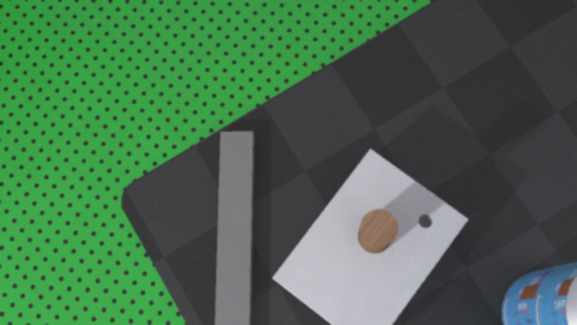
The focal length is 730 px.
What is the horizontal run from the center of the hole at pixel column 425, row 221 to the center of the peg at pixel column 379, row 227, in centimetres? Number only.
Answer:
3
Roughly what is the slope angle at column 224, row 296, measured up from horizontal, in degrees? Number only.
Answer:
0
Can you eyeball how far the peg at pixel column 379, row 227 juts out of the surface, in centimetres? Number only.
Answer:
4
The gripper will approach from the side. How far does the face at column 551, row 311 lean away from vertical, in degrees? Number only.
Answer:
0
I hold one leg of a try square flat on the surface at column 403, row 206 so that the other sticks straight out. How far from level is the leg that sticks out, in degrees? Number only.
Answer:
90
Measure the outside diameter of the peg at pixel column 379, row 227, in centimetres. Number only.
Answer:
2
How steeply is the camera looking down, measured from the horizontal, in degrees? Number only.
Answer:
77
